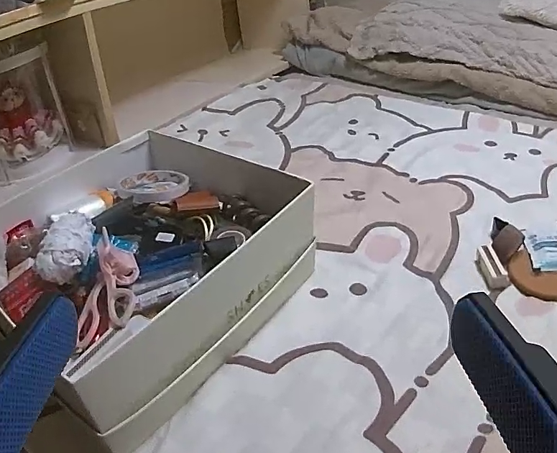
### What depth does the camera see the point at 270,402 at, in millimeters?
Around 366mm.

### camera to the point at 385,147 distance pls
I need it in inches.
Approximately 29.8in.

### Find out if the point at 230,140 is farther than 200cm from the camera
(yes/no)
No.

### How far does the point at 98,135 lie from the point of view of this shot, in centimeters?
73.5cm from the camera.

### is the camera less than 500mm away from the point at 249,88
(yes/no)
No.

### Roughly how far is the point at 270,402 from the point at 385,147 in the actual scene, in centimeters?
I get 52.5cm.

